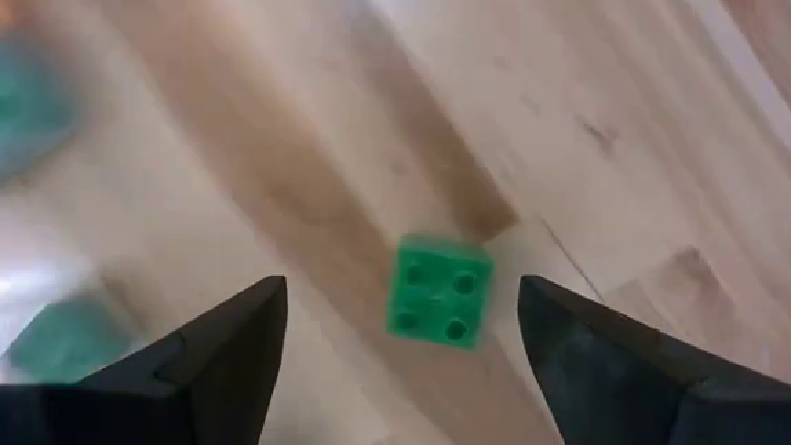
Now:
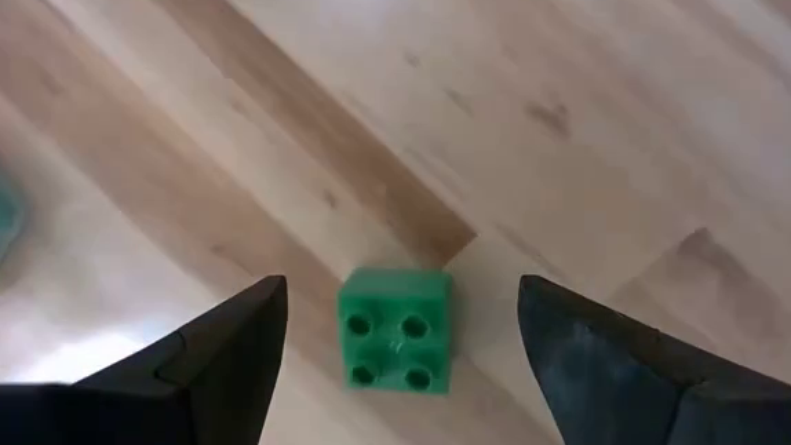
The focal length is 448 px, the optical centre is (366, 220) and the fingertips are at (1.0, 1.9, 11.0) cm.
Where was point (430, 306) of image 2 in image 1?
[481, 269]
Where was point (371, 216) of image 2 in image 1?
[431, 190]
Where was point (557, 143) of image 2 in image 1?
[600, 160]
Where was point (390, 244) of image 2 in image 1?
[442, 217]
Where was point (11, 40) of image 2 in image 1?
out of view
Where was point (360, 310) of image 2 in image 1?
[419, 262]
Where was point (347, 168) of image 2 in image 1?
[421, 144]
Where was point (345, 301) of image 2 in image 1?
[405, 253]
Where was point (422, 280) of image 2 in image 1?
[468, 250]
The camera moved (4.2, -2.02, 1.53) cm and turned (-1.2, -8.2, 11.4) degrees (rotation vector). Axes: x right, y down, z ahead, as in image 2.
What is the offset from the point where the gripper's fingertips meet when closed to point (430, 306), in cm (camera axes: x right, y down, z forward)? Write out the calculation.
Match in image 1: (481, 269)
Lens distortion: small
With the camera's turn undone = (481, 269) rotated by (1.2, 8.2, -11.4) degrees = (559, 230)
Parallax in x = 559 - 430 = 129 px
Pixels from centre = 559 - 366 = 193 px
Depth = (focal length * move right - pixels from centre * move ahead) / parallax = (448 * 4.2 - 193 * 1.53) / 129 = (1881.6 - 295.29) / 129 = 1586.31 / 129 = 12.3 cm
Right of the camera = (x - centre x) * depth / focal length = (430 - 366) * 12.3 / 448 = 1.8 cm
Down from the camera = (y - centre y) * depth / focal length = (306 - 220) * 12.3 / 448 = 2.4 cm
Offset = (right, down, depth) - fingertips = (1.8, 2.4, 12.3) - (1.0, 1.9, 11.0) = (0.8, 0.5, 1.3) cm
Would closing now pinch that exact spot? maybe
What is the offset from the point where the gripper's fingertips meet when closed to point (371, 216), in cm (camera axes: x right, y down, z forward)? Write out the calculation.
Match in image 1: (431, 190)
Lens distortion: small
With the camera's turn undone = (431, 190) rotated by (1.2, 8.2, -11.4) degrees = (490, 160)
Parallax in x = 490 - 371 = 119 px
Pixels from centre = 490 - 366 = 124 px
Depth = (focal length * move right - pixels from centre * move ahead) / parallax = (448 * 4.2 - 124 * 1.53) / 119 = (1881.6 - 189.72) / 119 = 1691.88 / 119 = 14.2 cm
Right of the camera = (x - centre x) * depth / focal length = (371 - 366) * 14.2 / 448 = 0.2 cm
Down from the camera = (y - centre y) * depth / focal length = (216 - 220) * 14.2 / 448 = -0.1 cm
Offset = (right, down, depth) - fingertips = (0.2, -0.1, 14.2) - (1.0, 1.9, 11.0) = (-0.8, -2.0, 3.2) cm
Would closing now pinch that exact spot? no
